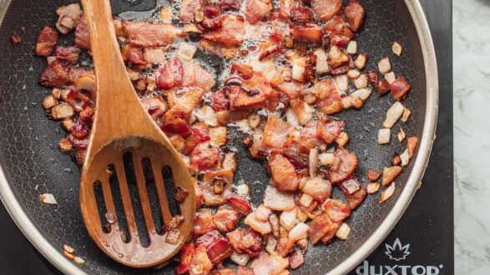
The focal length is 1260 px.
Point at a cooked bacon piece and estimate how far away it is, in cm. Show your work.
Location: (149, 33)
Endpoints: (123, 29), (174, 37)
Size in the image = sqrt((174 - 123)^2 + (37 - 29)^2) = 52 px
Actual size ≈ 3.2 cm
Distance = focal length * actual size / size in the image = 1260 * 3.2 / 52 = 77.5 cm
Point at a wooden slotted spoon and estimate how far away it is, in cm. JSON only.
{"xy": [119, 101], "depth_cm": 70.6}
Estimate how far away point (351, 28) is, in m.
0.760
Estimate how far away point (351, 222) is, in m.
0.737
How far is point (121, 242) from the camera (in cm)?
72.4
